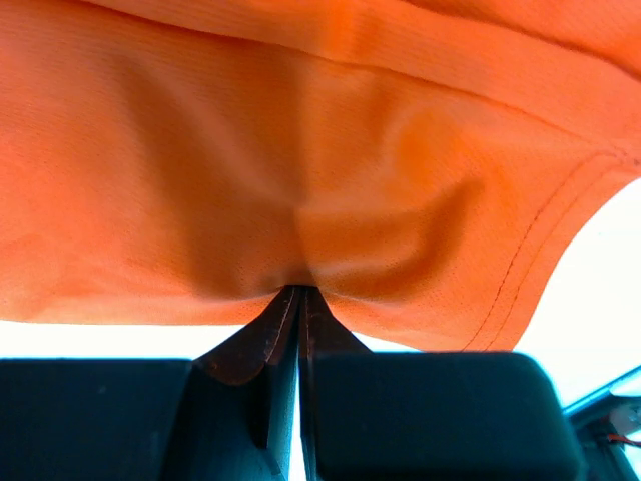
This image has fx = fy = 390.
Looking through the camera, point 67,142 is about 9.7 centimetres away.
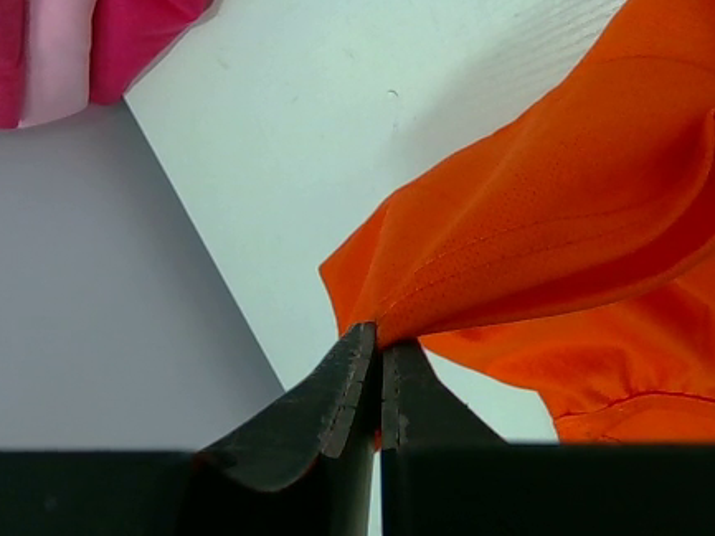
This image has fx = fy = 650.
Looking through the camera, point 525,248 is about 14.2 centimetres away.
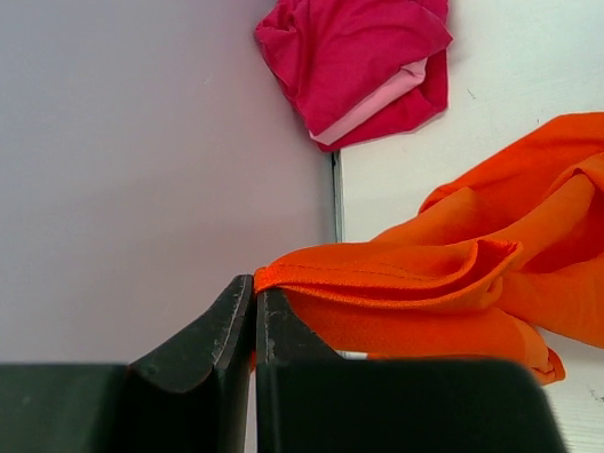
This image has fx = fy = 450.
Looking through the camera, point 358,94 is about 58.5 centimetres away.
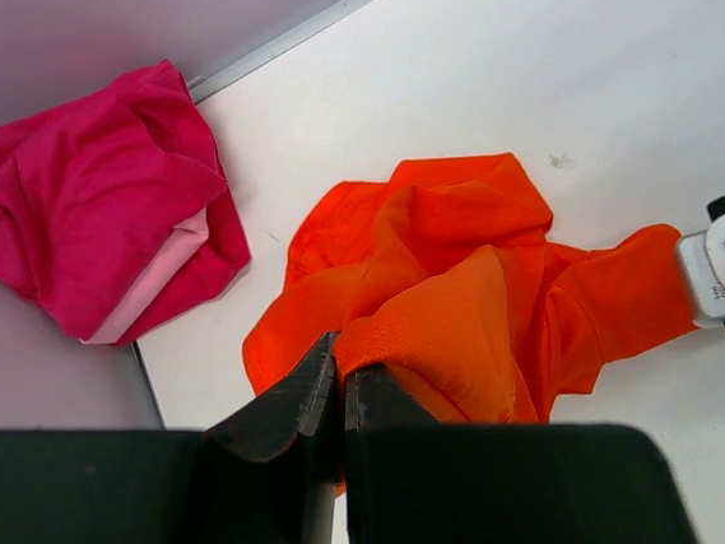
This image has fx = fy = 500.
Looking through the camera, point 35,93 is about 51.1 centimetres away.
